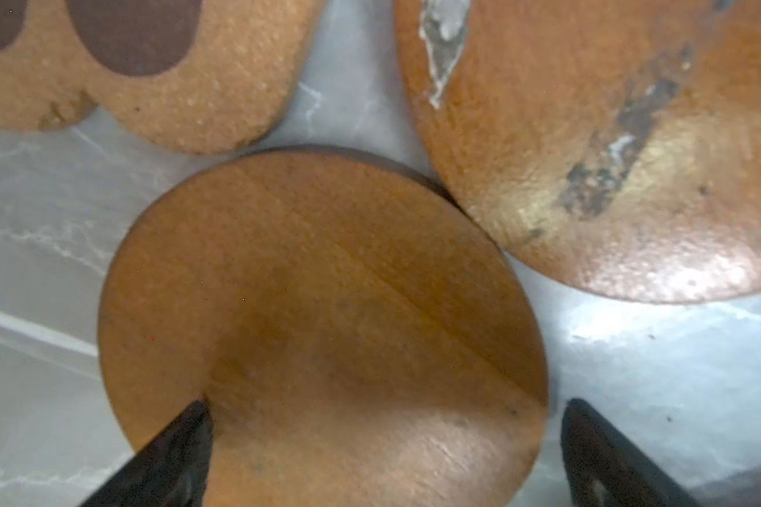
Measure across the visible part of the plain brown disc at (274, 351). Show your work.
True size: about 10.8 cm
Opposite edges: (99, 351), (544, 351)
Size in pixels = 544 - 99 = 445 px
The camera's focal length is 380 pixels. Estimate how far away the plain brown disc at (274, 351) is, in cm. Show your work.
Depth = focal length * true size / size in pixels = 380 * 10.8 / 445 = 9.2 cm
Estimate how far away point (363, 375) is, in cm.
9.3
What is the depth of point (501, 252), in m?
0.083
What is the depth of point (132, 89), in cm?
8.4
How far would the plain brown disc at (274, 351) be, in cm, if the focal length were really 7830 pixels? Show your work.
Depth = focal length * true size / size in pixels = 7830 * 10.8 / 445 = 190.0 cm
